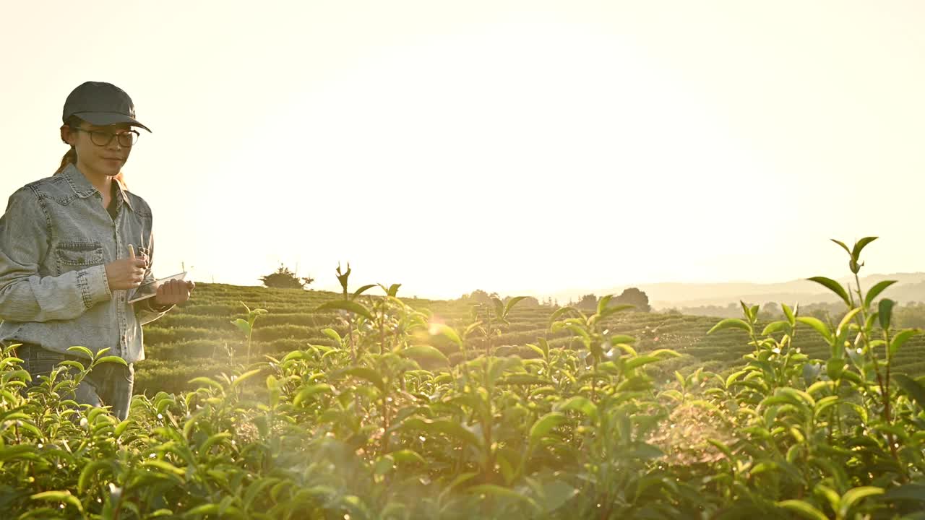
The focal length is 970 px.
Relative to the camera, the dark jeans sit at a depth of 2.2 m.
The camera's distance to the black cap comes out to 2.3 m.
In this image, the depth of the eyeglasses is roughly 2.3 m.
